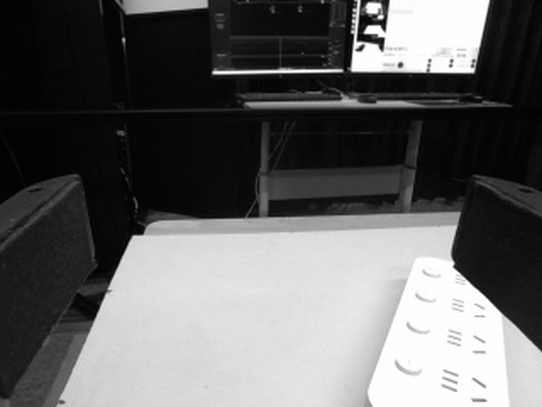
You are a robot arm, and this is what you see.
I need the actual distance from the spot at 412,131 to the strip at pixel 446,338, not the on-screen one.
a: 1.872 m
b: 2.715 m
a: 1.872 m
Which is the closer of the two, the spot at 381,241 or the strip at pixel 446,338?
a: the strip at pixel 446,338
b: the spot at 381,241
a: the strip at pixel 446,338
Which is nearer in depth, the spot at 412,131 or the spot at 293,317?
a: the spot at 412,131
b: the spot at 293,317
b: the spot at 293,317
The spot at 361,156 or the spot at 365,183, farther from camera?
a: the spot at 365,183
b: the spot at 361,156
b: the spot at 361,156
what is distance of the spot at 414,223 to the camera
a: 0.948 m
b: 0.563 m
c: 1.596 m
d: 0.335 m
b: 0.563 m
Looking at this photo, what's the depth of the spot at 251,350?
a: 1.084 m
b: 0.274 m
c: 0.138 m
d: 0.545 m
b: 0.274 m
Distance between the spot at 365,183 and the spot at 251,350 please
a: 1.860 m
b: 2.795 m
a: 1.860 m
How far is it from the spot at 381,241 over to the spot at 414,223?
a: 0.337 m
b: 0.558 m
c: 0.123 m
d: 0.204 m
c: 0.123 m
